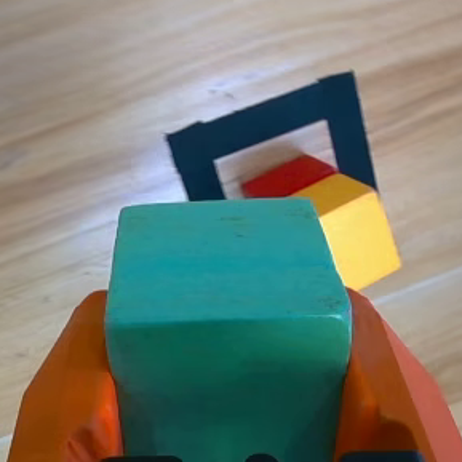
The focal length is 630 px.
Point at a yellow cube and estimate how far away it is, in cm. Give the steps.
Pixel: (358, 231)
Edge pixels: (326, 179), (382, 276)
Span in pixels = √((382 − 326)² + (276 − 179)²) = 112 px
True span ≈ 5.0 cm
Depth = focal length × true span / span in pixels = 630 × 5.0 / 112 = 28.1 cm
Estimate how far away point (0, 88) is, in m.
0.299
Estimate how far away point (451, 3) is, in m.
0.319
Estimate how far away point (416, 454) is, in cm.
7.9
